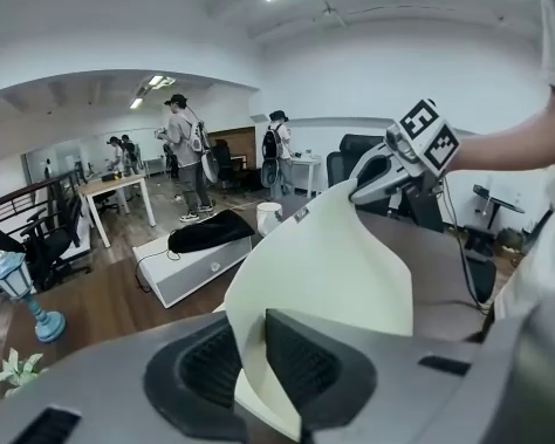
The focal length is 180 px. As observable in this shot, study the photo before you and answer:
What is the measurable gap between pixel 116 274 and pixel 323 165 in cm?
302.4

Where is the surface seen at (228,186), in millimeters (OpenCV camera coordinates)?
(-1058, -779, 3715)

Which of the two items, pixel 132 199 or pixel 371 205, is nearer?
pixel 371 205

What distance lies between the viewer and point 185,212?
2.614m

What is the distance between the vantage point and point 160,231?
2041mm

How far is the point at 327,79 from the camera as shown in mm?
2357

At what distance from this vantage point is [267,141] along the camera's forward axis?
8.273 ft

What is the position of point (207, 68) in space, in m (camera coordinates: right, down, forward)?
(-0.979, -2.352, 2.025)

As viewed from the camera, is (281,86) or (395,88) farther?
(281,86)

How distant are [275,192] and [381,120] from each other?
6.620ft

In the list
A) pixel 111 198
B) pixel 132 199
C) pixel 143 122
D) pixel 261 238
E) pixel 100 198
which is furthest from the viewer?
pixel 143 122

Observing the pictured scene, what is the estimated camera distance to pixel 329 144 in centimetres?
282.7

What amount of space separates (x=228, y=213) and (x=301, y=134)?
305.9cm

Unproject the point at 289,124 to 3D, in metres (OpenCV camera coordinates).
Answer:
(0.264, -1.813, 3.061)

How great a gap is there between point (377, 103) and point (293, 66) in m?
1.582

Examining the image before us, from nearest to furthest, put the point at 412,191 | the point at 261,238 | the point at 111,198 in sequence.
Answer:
the point at 412,191 < the point at 261,238 < the point at 111,198

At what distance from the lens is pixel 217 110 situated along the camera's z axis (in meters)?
3.704

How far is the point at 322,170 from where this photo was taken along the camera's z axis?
2915 mm

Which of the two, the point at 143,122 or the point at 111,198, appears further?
the point at 143,122

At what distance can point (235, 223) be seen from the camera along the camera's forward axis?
0.416 metres

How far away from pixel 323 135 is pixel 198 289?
3.123m

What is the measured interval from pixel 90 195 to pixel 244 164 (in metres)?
3.150

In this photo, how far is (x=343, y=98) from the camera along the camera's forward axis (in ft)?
7.784
